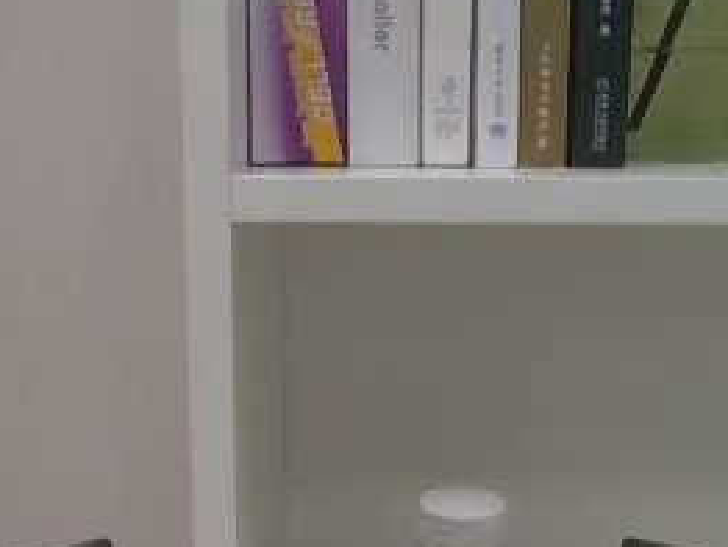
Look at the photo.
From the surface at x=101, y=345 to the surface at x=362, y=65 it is 303 mm.
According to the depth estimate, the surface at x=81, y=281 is 678 mm from the camera.
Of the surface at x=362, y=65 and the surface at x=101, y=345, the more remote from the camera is the surface at x=101, y=345.
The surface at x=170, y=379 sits 686 mm from the camera.
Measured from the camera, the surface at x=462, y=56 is 463 mm away.
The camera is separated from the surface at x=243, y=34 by 458 mm.
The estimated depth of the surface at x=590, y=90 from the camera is 463 mm.
